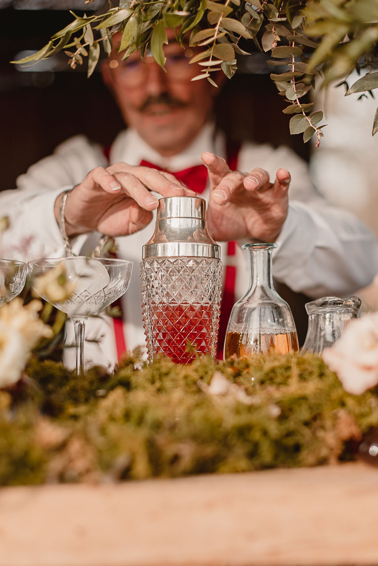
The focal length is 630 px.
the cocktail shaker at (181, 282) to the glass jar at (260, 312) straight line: 4.6 inches.
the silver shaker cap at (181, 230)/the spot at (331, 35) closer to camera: The spot at (331, 35).
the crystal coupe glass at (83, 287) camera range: 30.6 inches.
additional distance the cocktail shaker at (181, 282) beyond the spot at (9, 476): 14.2 inches.
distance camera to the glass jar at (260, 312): 33.7 inches.
